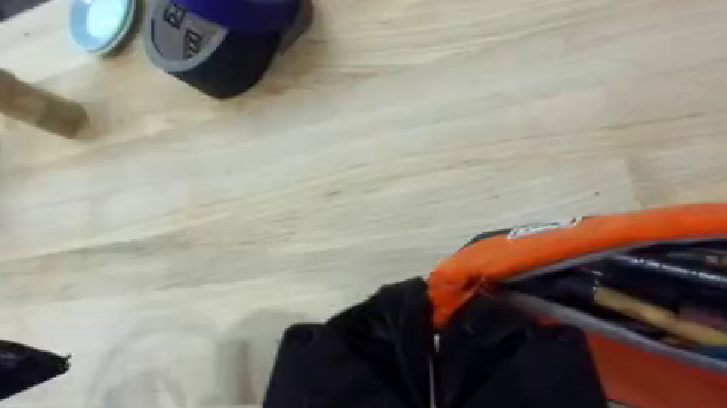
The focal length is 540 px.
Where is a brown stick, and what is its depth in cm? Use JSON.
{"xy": [18, 98], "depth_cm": 46.2}
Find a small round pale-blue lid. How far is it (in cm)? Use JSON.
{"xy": [105, 19], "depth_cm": 50.3}
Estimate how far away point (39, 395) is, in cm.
47.6
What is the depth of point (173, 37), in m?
0.436
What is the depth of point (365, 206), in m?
0.375
